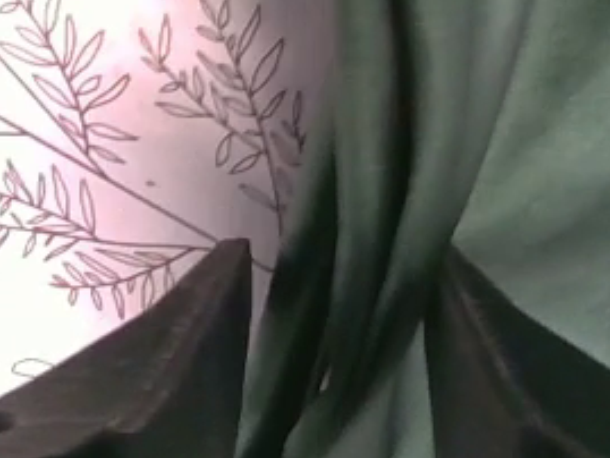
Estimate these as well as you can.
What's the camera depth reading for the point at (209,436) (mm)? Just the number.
109

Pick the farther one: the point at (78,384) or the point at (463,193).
point at (463,193)

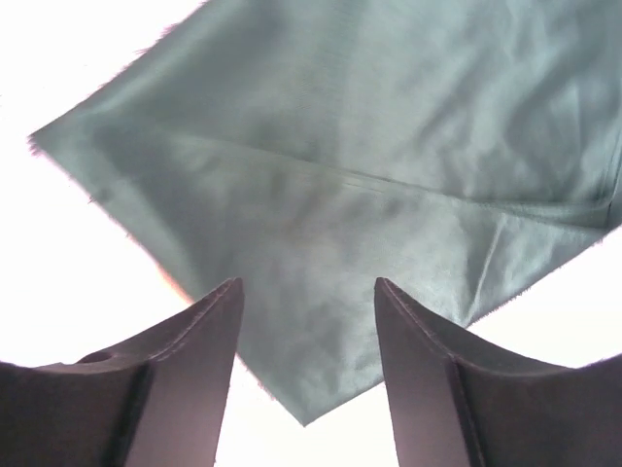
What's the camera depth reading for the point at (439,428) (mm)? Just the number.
74

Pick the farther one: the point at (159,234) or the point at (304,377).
point at (304,377)

